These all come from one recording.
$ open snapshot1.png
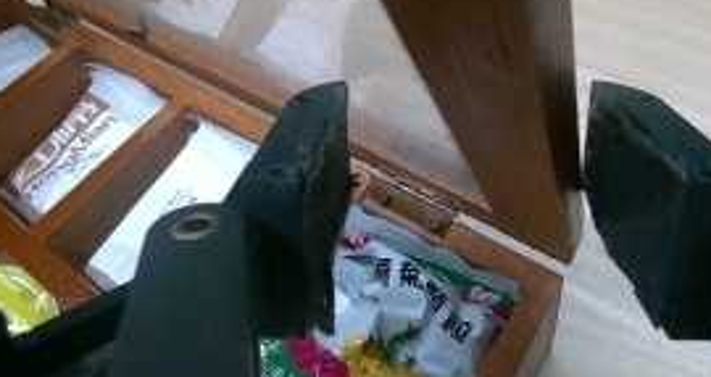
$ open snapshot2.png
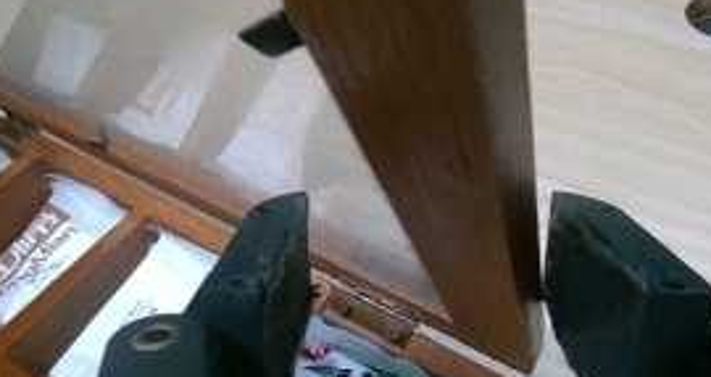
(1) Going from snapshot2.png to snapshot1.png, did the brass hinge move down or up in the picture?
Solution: up
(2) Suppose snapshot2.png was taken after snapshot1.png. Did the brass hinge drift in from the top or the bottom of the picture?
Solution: the top
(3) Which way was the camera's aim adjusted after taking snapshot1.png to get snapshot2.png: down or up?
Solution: up
